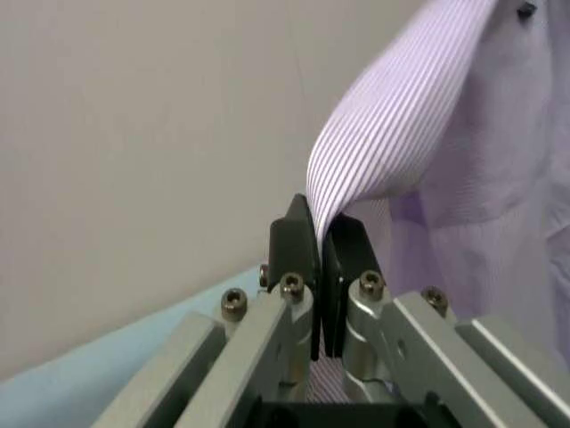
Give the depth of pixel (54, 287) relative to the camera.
64.9 cm
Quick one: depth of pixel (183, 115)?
60.1 cm
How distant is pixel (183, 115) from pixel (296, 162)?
25.6 cm
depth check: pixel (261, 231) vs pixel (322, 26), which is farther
pixel (261, 231)
